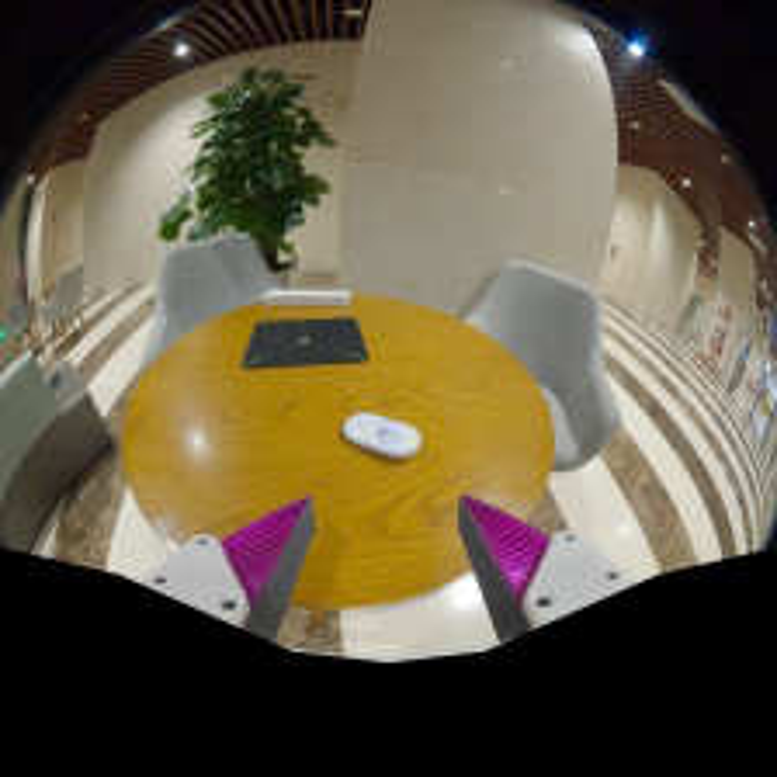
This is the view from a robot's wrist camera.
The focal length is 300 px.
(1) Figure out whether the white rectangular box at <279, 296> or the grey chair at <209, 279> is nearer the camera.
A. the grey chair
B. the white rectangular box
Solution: B
